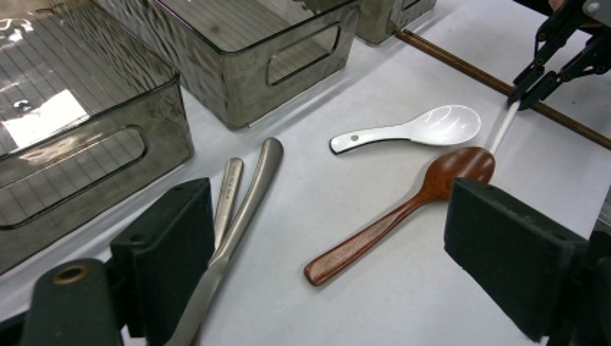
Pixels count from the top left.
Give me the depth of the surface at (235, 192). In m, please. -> 0.228 m.
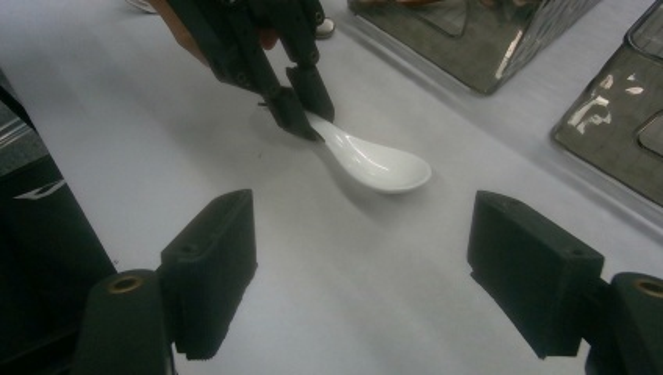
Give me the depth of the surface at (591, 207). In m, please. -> 0.204 m.
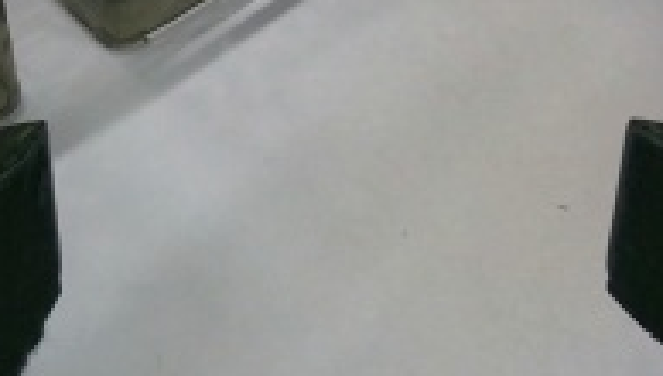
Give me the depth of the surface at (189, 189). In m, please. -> 0.236 m.
